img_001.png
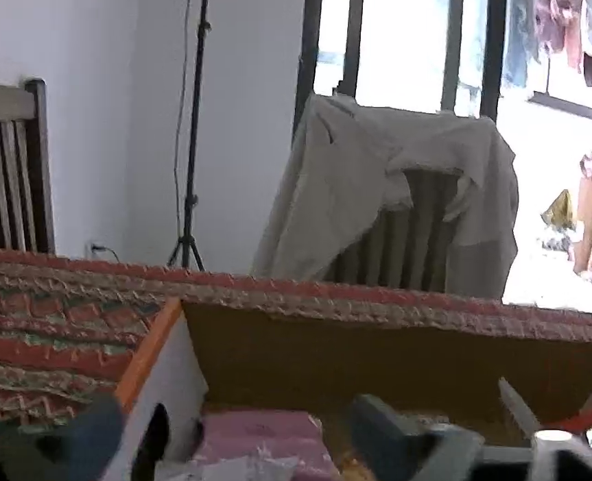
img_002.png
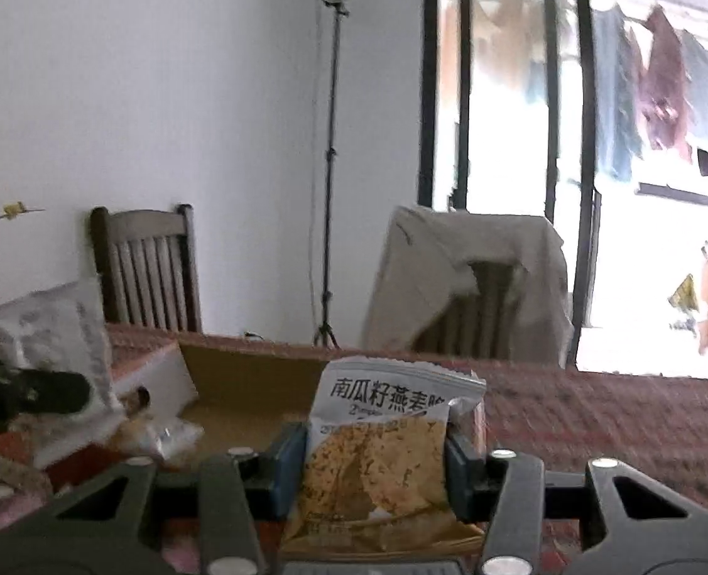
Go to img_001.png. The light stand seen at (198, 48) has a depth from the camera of 1.53 m.
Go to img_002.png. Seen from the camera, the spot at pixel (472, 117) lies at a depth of 1.93 m.
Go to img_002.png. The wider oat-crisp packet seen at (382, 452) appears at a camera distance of 0.13 m.
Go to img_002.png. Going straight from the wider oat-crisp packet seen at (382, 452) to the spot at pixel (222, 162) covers 1.52 m.
